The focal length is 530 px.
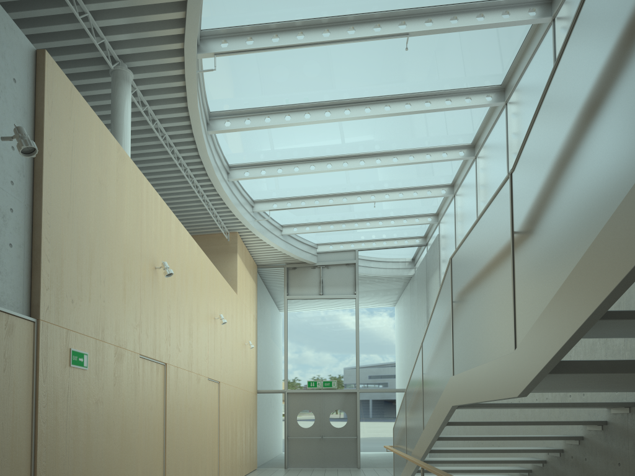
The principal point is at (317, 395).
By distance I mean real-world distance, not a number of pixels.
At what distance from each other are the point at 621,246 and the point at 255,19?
19.6 ft

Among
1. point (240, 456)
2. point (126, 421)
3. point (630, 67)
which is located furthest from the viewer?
point (240, 456)

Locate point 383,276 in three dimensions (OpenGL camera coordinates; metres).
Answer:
(1.83, 3.30, -14.62)

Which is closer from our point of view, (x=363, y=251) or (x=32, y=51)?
(x=32, y=51)

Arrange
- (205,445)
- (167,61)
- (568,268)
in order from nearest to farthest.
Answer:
(568,268)
(167,61)
(205,445)

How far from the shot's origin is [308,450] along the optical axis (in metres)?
14.5

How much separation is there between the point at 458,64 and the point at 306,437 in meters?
9.54

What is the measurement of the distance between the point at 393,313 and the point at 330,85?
7.71 meters

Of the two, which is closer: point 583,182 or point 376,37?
point 583,182

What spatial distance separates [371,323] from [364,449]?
347cm

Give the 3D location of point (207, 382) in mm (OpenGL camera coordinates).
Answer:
(-1866, 229, -8929)

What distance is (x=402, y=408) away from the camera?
25.4ft

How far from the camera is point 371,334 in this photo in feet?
47.8

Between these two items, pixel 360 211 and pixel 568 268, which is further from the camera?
pixel 360 211

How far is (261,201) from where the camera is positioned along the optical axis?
1132cm

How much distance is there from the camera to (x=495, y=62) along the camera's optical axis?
7.19 m

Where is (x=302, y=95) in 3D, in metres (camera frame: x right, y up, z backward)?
(-0.21, 4.32, -7.59)

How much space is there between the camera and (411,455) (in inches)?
265

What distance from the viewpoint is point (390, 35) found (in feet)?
20.2

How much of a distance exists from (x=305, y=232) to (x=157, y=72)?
7.09 meters

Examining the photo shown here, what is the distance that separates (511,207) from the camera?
290cm

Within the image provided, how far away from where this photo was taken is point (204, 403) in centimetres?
875

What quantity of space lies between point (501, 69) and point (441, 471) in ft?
20.2
